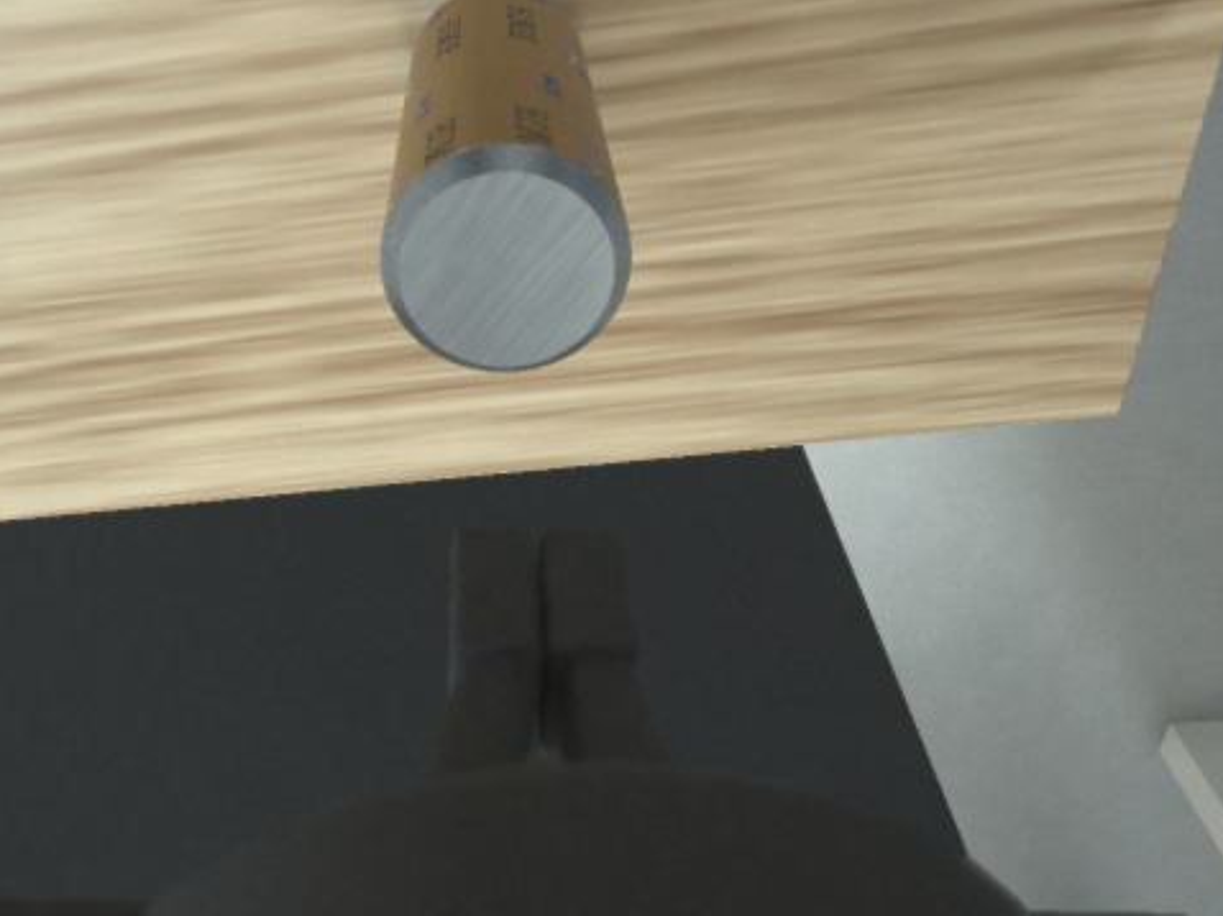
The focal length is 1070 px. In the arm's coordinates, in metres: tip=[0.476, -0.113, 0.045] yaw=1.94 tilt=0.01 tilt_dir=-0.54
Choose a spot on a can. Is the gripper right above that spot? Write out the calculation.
Can: at (502, 190)
Going straight down, the gripper lands at: (510, 200)
Offset right in the picture ≈ -0.002 m
Offset up in the picture ≈ 0.002 m
Picture right, in the arm's axes = (cos(yaw), sin(yaw)) = (cos(1.94), sin(1.94)) = (-0.361, 0.933)
Picture up, in the arm's axes = (-sin(yaw), cos(yaw)) = (-0.933, -0.361)
Move = offset right × picture right + offset up × picture up = -0.002 × (-0.361, 0.933) + 0.002 × (-0.933, -0.361) = (-0.001, -0.003) m
Target = tip + move = (0.476, -0.113) + (-0.001, -0.003) = (0.475, -0.116) m
Length of the move = √((-0.001)² + (-0.003)²) = 0.003 m
Lined up (within 0.02 m)? 0.003 < 0.02, so yes
